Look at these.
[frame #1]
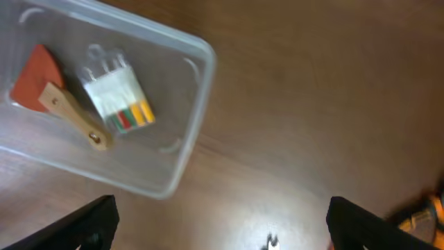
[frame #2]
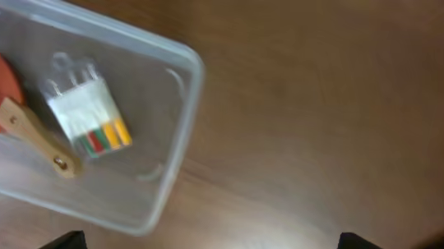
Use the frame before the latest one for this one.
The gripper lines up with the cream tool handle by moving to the left.
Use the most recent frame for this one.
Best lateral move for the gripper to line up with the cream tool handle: left.
